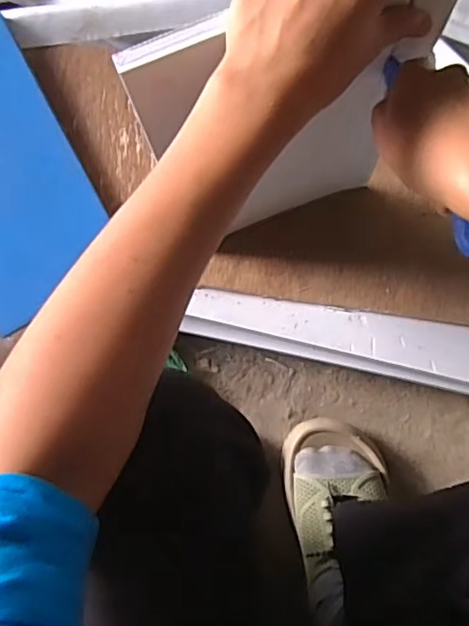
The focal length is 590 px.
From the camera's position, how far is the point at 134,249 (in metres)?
0.25

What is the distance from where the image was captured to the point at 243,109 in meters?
0.26

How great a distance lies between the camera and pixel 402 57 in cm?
35.9

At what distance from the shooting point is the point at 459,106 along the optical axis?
0.986 feet

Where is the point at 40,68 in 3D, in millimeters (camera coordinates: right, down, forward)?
(-202, -252, 592)

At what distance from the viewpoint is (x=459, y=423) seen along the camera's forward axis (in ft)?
2.08

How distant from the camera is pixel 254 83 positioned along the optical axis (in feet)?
0.87

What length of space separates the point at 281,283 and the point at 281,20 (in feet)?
1.04

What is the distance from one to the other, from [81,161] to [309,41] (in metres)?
0.37

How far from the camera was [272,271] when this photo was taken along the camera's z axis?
0.57 m

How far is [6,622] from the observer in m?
0.18

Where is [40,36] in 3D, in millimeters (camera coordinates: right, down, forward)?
(-199, -280, 583)

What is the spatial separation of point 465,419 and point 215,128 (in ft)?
1.59

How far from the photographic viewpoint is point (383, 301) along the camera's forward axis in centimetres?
56.4

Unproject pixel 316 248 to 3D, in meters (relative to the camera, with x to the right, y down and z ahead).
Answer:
(0.073, -0.061, 0.563)
